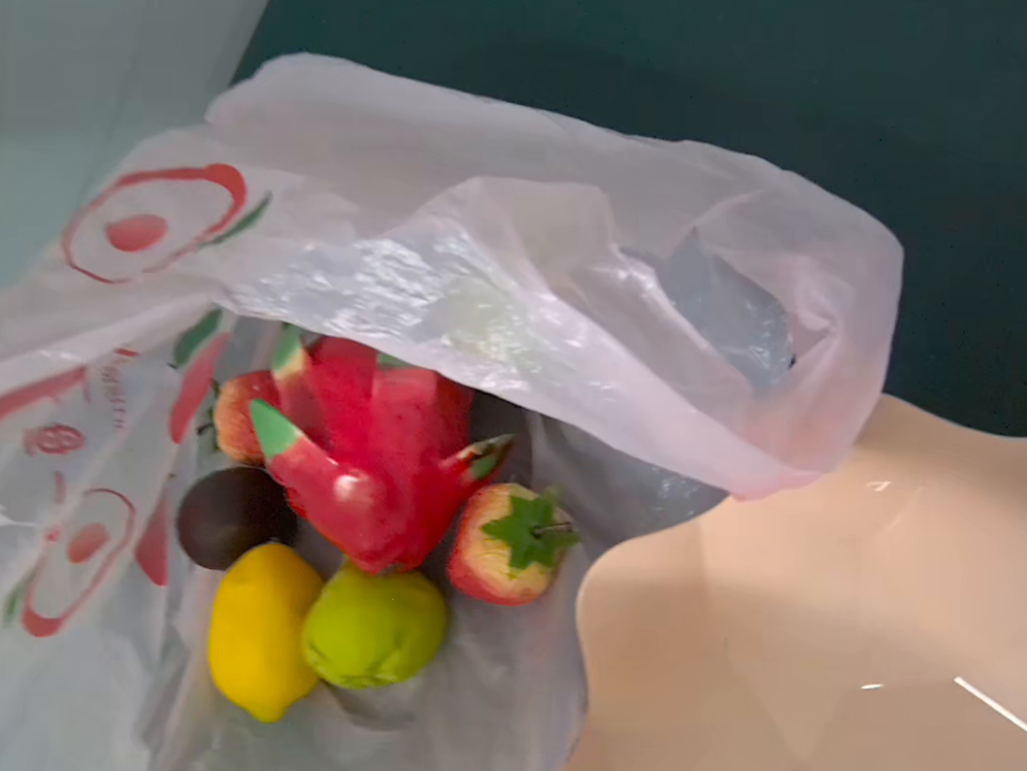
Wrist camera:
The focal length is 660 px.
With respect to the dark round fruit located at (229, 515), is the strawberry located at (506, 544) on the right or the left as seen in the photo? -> right
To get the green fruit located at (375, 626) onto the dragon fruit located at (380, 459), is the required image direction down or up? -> up
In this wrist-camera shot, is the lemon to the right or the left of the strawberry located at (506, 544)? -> left
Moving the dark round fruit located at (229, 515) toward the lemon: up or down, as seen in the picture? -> down
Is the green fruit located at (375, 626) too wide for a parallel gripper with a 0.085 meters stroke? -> no
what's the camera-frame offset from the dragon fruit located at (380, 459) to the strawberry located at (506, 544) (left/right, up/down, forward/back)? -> right by 0.055 meters / down by 0.034 meters / back by 0.004 meters
